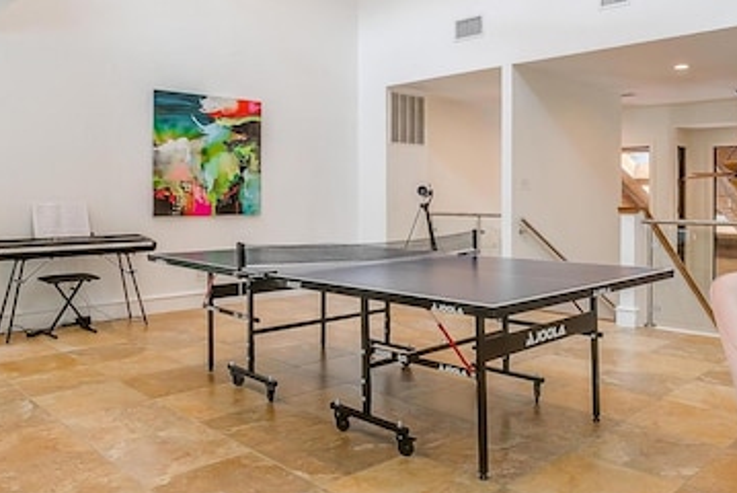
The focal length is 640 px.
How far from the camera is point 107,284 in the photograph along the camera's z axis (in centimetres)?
646

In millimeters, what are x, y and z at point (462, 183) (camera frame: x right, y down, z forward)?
(1378, -923, 9210)

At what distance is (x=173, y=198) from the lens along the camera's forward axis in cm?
672

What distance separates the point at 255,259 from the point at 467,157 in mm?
5842

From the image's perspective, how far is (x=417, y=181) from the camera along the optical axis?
853cm

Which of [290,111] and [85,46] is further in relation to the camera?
[290,111]

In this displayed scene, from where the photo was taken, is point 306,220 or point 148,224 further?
point 306,220

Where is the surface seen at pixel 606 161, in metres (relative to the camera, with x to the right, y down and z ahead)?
(3.06, -1.10, 8.07)

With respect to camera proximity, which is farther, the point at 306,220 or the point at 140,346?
the point at 306,220

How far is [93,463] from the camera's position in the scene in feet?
10.2

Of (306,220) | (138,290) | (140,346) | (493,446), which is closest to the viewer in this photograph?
(493,446)

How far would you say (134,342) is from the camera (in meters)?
5.57

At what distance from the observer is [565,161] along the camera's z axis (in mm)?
7337

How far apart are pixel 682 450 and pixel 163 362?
3.54 m

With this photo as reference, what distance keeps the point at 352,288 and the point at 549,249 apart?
14.9ft

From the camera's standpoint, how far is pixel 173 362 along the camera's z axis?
4.89 meters

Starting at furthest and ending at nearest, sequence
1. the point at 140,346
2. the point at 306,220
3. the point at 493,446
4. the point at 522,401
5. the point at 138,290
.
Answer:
the point at 306,220
the point at 138,290
the point at 140,346
the point at 522,401
the point at 493,446

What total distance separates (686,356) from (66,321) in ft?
17.9

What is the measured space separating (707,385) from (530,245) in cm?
292

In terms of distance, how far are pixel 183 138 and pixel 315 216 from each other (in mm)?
1953

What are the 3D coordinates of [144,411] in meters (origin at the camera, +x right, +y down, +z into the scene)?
(-1.29, 0.95, 3.80)

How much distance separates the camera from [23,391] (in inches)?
166

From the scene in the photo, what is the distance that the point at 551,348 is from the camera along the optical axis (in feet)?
17.1
